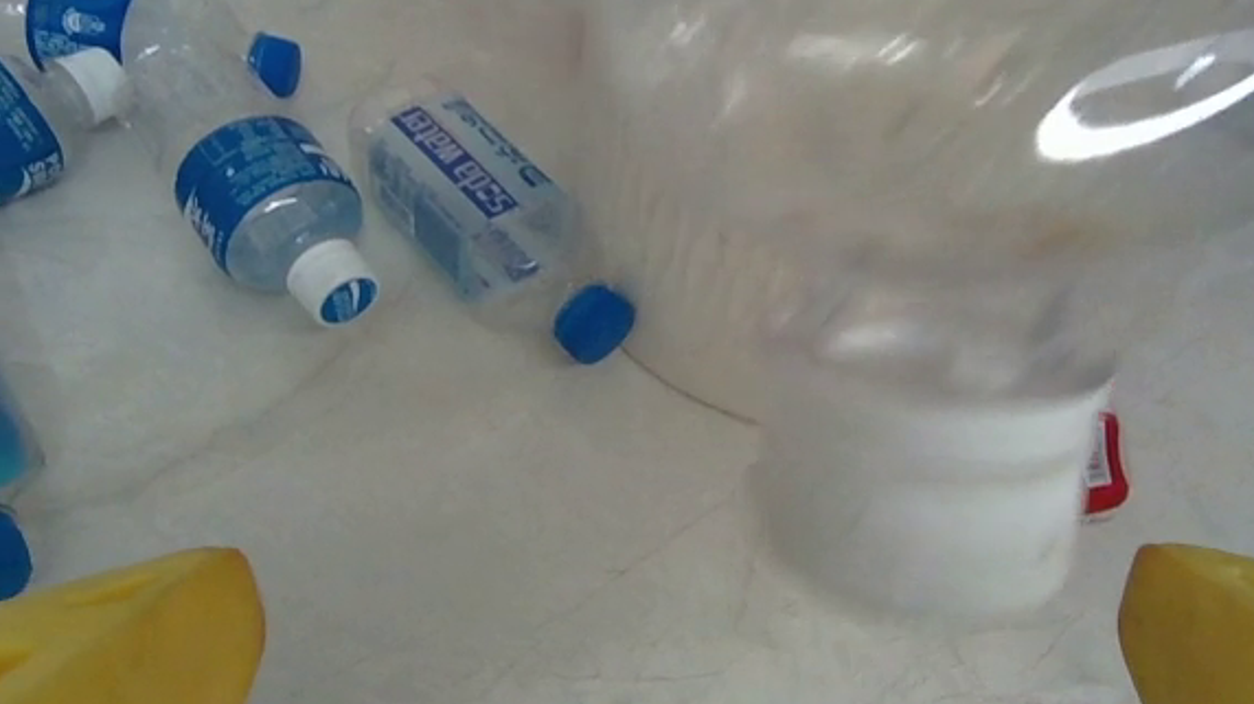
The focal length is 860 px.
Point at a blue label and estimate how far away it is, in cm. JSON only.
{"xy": [77, 3], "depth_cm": 39.6}
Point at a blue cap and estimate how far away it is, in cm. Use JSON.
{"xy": [595, 321], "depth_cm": 35.9}
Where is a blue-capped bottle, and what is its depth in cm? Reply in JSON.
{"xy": [454, 185], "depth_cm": 37.2}
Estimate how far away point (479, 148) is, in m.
0.388
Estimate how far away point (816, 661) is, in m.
0.324
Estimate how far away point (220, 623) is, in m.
0.085
